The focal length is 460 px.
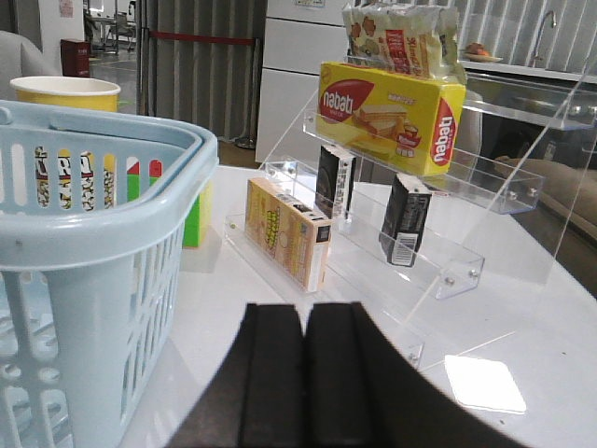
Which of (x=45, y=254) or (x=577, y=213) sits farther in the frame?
(x=577, y=213)

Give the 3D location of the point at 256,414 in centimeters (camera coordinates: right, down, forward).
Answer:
(-0.6, 3.4, 7.7)

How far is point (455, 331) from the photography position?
1.562 feet

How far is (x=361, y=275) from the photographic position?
0.56m

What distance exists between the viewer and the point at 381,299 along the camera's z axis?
517mm

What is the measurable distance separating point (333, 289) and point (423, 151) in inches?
7.17

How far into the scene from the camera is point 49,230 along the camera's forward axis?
18.5cm

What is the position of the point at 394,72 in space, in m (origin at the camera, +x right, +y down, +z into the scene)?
(0.108, -0.155, 0.508)

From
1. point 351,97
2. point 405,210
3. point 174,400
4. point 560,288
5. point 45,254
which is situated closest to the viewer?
point 45,254

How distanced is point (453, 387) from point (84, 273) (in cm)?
32.4

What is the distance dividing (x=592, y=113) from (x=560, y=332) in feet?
0.78

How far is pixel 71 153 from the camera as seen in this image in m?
0.39

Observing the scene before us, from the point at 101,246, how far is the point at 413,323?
36.6cm

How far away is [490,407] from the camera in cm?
38.0

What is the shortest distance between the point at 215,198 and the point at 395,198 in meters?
0.38

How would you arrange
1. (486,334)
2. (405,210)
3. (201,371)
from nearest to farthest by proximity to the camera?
(201,371) < (405,210) < (486,334)

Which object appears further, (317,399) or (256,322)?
(256,322)

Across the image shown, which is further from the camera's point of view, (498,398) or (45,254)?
(498,398)

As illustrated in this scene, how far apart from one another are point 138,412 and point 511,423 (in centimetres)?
28.7

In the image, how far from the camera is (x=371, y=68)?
52.7cm

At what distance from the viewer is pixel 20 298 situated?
0.679 ft

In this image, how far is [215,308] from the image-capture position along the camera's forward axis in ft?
1.52

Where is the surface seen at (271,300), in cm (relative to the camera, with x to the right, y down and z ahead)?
(-2.5, 9.3, 49.1)
